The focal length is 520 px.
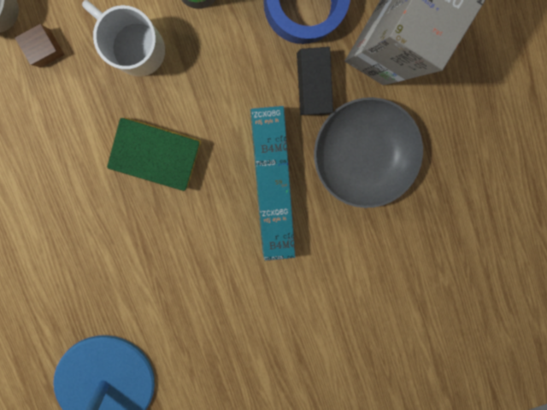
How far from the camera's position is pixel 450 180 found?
0.752 metres

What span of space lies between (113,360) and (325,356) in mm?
311

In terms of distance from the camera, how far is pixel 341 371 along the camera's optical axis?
2.571ft

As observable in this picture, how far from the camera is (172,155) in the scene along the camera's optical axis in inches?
26.61

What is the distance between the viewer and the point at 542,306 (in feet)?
2.607

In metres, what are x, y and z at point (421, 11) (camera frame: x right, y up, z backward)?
(0.145, 0.189, -0.512)

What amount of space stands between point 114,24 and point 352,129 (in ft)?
1.121

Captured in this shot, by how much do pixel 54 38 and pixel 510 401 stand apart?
850 mm

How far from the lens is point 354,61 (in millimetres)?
680

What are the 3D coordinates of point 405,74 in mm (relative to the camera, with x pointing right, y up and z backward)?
(154, 152, -610)

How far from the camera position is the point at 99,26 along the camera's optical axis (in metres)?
0.596

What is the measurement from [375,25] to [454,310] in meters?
0.431

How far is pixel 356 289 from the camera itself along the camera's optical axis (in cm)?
76.6

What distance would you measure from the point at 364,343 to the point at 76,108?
0.534 meters

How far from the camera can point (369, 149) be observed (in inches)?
28.78

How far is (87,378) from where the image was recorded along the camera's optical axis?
2.418ft

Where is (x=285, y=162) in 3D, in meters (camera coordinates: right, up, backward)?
(0.015, 0.056, -0.680)

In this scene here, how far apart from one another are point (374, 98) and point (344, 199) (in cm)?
14.0
